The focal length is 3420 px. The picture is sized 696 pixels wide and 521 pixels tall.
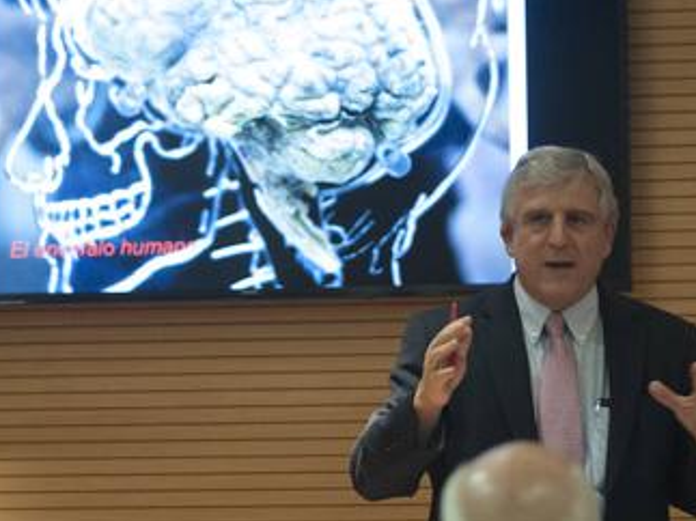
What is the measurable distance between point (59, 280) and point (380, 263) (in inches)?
41.2

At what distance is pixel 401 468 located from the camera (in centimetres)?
681

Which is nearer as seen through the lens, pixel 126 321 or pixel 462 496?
pixel 462 496

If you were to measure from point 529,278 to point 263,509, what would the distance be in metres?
4.13

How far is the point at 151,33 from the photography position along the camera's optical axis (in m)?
10.9

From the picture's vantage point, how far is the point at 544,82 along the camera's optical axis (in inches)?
422

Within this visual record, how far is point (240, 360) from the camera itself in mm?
11246

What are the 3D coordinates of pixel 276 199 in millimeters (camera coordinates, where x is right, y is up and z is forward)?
(-225, 195, 10867)

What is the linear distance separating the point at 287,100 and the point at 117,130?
58 centimetres

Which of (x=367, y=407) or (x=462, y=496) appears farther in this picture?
(x=367, y=407)

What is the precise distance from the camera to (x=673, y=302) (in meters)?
11.0

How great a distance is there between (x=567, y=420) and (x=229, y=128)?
4.03 m

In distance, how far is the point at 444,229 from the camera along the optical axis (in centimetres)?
1075

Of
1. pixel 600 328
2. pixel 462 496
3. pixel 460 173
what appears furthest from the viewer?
pixel 460 173

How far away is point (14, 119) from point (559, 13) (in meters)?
1.79

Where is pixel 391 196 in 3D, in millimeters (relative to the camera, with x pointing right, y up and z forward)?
(136, 201, 10804)

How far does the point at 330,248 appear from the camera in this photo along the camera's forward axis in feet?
35.6

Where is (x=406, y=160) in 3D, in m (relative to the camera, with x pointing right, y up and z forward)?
(0.18, 0.32, 10.80)

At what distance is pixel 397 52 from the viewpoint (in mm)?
10788

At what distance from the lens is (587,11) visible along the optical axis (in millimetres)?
10697

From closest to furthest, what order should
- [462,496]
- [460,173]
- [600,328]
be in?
1. [462,496]
2. [600,328]
3. [460,173]

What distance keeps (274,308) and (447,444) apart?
416cm
